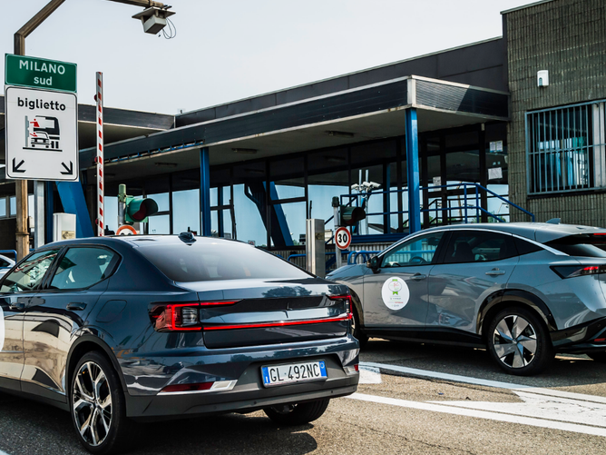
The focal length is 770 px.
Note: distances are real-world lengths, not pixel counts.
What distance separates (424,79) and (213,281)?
11676mm

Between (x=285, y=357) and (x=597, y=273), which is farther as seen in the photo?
(x=597, y=273)

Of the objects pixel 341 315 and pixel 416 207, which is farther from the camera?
pixel 416 207

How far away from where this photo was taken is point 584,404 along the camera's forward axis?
640 centimetres

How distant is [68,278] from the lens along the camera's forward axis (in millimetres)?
5562

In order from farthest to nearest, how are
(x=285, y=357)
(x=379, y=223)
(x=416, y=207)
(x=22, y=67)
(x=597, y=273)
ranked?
(x=379, y=223), (x=416, y=207), (x=22, y=67), (x=597, y=273), (x=285, y=357)

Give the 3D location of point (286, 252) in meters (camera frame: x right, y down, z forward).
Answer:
(-0.52, 0.74, 23.19)

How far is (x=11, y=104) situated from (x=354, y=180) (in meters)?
12.0

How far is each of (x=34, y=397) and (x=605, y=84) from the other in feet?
46.0

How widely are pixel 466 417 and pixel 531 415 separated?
1.60 ft

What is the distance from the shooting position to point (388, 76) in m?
20.9

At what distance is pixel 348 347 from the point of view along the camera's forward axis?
17.1 feet

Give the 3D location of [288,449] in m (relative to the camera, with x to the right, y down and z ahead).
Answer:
(-0.10, 1.45, 5.05)

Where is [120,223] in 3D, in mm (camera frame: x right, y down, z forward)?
(-3269, -65, 13576)

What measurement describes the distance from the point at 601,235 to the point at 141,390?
5270 mm

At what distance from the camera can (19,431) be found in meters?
5.48

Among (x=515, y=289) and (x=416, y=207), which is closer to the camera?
(x=515, y=289)

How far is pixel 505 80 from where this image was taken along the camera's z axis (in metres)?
17.9

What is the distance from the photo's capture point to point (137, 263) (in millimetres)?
5100

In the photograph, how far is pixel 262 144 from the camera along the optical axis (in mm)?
20936

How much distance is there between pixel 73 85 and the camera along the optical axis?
1130 centimetres

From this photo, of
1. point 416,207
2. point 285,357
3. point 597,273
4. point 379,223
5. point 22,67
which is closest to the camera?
point 285,357

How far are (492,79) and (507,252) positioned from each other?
10921mm
